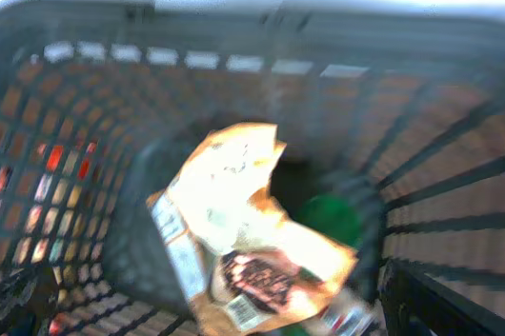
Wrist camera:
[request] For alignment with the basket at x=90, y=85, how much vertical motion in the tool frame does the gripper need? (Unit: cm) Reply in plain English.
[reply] That's 1.3 cm up, gripper frame.
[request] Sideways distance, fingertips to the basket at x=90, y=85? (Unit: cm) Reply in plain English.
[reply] My estimate is 13.9 cm left.
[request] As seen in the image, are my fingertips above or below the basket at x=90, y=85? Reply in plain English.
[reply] The fingertips appear below the basket at x=90, y=85 in the image.
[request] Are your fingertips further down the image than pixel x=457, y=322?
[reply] No.
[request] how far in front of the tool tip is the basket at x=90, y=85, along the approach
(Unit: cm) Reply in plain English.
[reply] 25.1 cm or so.
